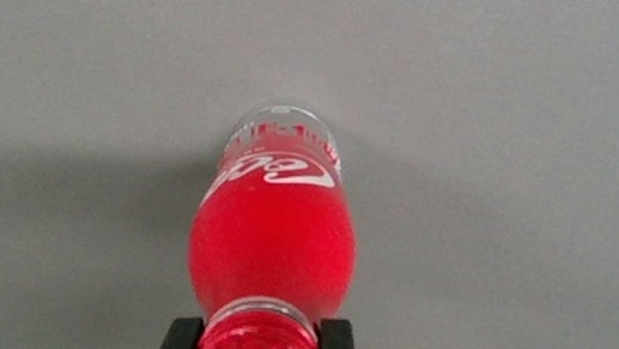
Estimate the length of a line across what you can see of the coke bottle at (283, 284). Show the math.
Physical size ≈ 3.9 cm
Edges: (194, 284), (347, 284)
Size in pixels = 347 − 194 = 153 px
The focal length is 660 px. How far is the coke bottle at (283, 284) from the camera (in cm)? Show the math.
Distance from the camera = focal length × physical size ÷ size in pixels = 660 × 3.9 ÷ 153 = 16.8 cm
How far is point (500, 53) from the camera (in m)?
0.296
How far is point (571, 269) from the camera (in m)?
0.320
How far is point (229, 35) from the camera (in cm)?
29.2
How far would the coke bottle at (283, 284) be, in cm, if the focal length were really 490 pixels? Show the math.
Distance from the camera = focal length × physical size ÷ size in pixels = 490 × 3.9 ÷ 153 = 12.5 cm
